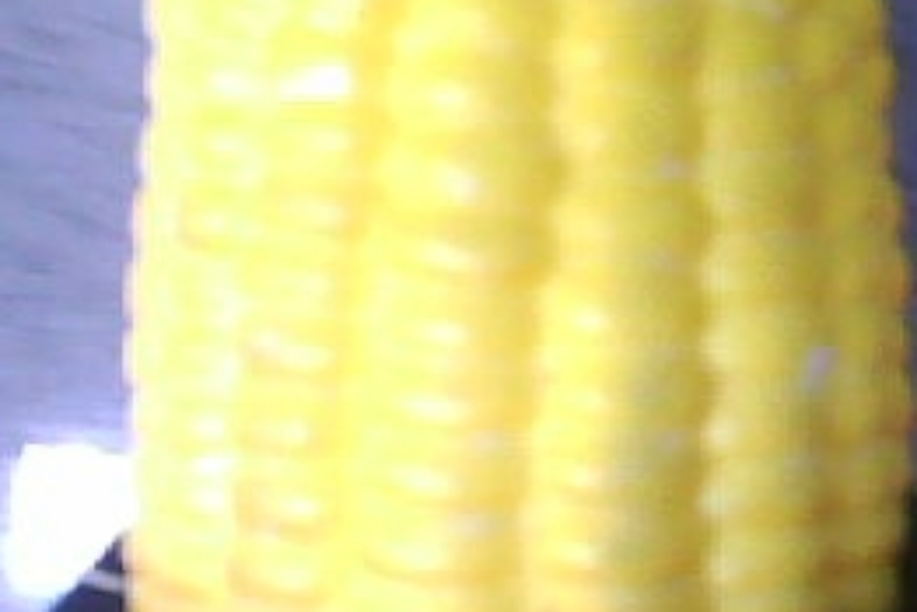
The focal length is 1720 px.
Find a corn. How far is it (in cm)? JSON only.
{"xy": [516, 354], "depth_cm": 8.2}
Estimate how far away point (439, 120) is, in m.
0.083
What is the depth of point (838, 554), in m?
0.088
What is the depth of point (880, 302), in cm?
9.3
